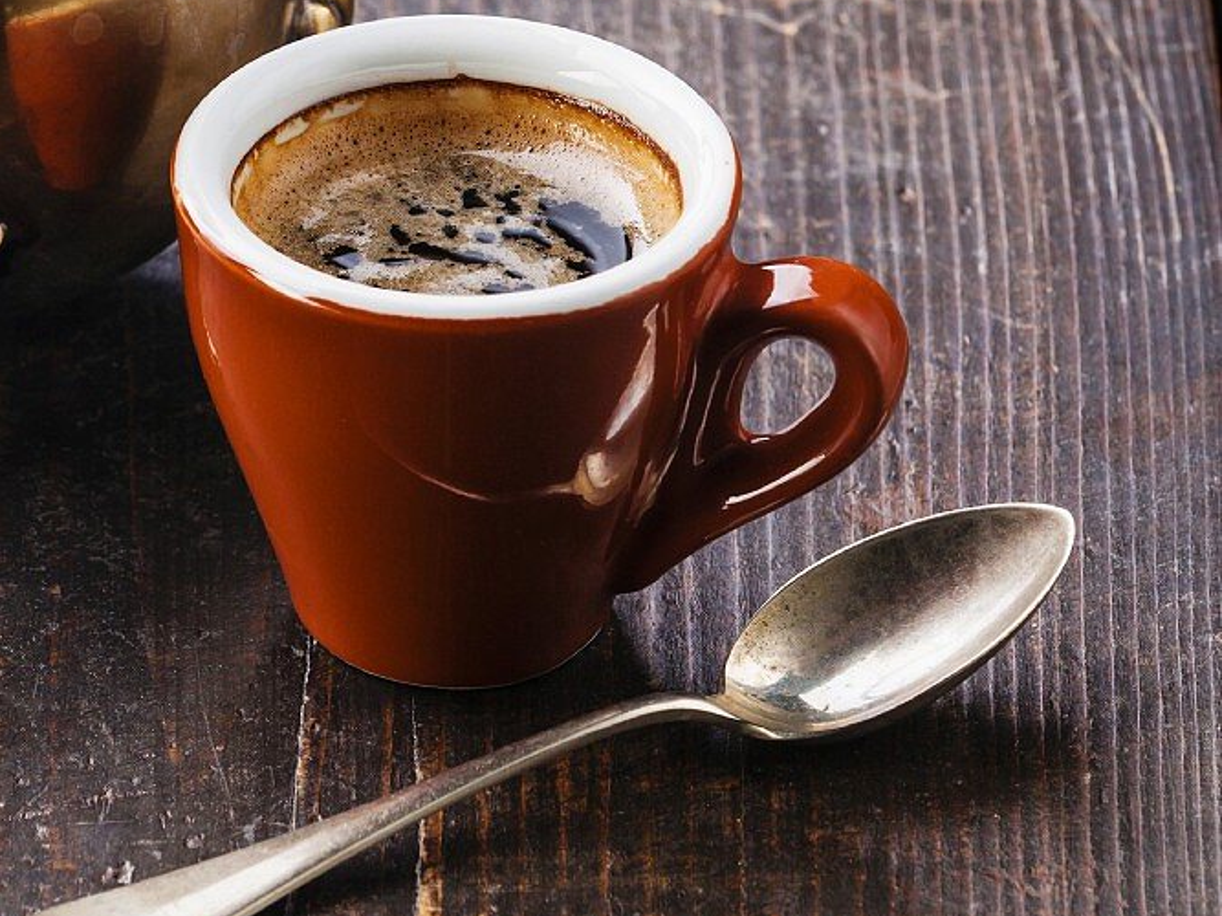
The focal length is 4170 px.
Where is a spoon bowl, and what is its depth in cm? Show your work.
Pixel: (894, 620)
Edge pixels: (730, 708), (1072, 523)
Size in pixels = sqrt((1072 - 730)**2 + (708 - 523)**2) = 389 px
Real size ~ 4.5 cm
Distance from the camera = focal length * real size / size in pixels = 4170 * 4.5 / 389 = 48.2 cm
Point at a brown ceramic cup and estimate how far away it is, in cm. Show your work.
Pixel: (504, 396)
Edge pixels: (191, 317), (867, 438)
Size in pixels = sqrt((867 - 191)**2 + (438 - 317)**2) = 687 px
Real size ~ 7.8 cm
Distance from the camera = focal length * real size / size in pixels = 4170 * 7.8 / 687 = 47.3 cm
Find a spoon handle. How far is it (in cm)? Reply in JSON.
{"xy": [292, 861], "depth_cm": 46.1}
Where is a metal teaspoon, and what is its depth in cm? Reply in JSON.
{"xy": [775, 687], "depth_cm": 48.2}
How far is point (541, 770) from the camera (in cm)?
47.9
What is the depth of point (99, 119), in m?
0.50
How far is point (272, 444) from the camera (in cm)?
47.4
